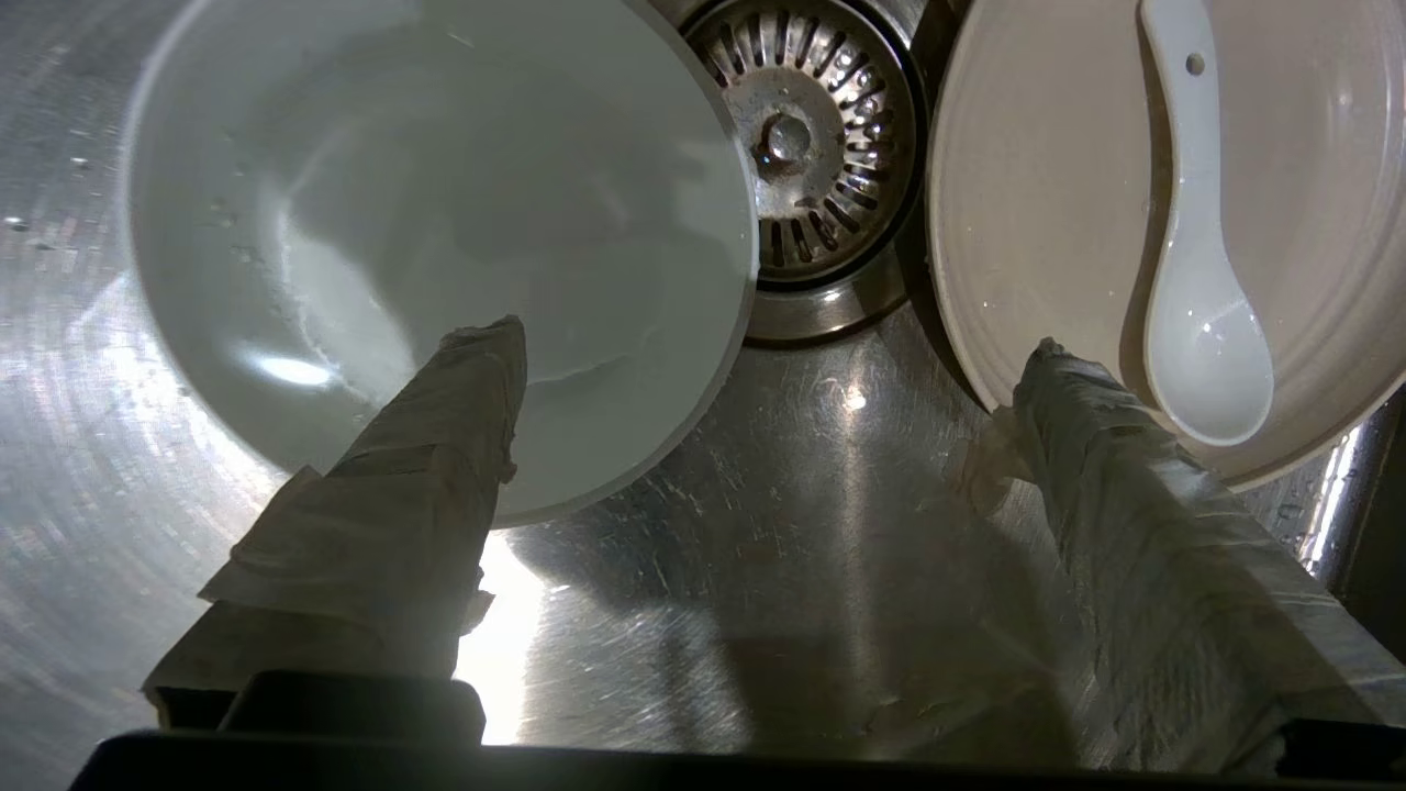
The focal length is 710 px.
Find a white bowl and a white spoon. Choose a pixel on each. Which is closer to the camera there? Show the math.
White bowl: pixel (441, 220), depth ≈ 16.7 cm
White spoon: pixel (1204, 276), depth ≈ 22.4 cm
Depths: 16.7 < 22.4
Answer: white bowl
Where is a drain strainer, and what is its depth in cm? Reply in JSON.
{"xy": [807, 143], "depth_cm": 19.9}
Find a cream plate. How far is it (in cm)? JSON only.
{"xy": [1044, 220], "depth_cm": 21.5}
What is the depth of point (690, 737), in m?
0.236
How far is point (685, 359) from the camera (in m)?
0.165
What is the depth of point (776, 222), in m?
0.205
